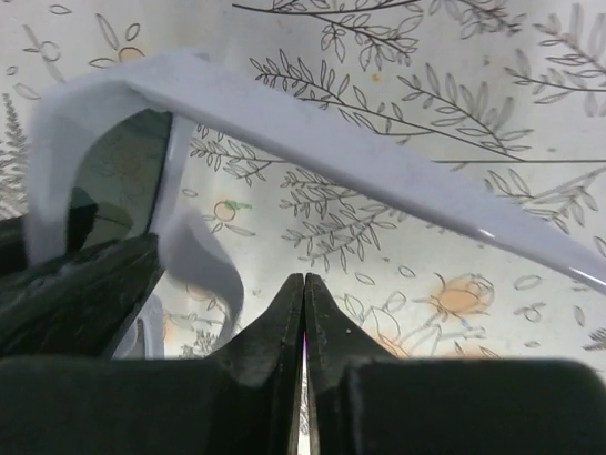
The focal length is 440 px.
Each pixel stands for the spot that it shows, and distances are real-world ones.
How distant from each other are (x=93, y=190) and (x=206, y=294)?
10.6 centimetres

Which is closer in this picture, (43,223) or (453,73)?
(43,223)

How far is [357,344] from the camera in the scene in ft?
0.284

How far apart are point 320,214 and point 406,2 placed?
70 mm

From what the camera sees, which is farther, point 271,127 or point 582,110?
point 582,110

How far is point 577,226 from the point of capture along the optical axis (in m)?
0.130

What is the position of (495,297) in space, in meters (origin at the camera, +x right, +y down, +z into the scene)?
(0.067, 0.024, 0.149)

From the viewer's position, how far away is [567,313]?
145mm

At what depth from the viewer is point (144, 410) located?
0.102 feet

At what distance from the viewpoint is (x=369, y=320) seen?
0.168 m

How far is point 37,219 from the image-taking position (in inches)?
3.01

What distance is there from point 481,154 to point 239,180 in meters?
0.079

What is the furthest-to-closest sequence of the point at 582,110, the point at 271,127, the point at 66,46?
the point at 66,46 → the point at 582,110 → the point at 271,127

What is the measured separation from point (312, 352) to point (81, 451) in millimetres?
58

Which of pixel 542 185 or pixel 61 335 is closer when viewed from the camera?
pixel 61 335

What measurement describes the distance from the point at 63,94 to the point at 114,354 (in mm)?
62

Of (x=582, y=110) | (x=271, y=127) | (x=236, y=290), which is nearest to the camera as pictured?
(x=271, y=127)

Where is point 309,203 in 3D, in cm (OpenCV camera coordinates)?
(0.2, -0.8, 15.0)

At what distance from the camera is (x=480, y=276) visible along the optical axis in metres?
0.147

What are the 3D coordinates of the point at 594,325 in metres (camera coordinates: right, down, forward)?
(0.099, 0.033, 0.145)

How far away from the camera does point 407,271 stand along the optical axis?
0.153m

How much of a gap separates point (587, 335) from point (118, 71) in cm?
16.2

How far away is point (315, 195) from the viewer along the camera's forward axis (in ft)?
0.486
